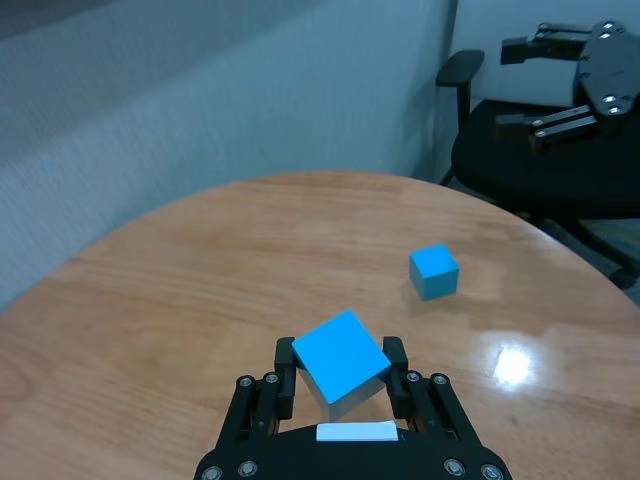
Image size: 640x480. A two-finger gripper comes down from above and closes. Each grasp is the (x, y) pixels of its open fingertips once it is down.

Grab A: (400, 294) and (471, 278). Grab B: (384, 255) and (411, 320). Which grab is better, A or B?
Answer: A

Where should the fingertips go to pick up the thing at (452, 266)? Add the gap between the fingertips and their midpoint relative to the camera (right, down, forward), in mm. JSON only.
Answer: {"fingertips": [[402, 287], [461, 271]], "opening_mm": 53, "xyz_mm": [99, 30, 332]}

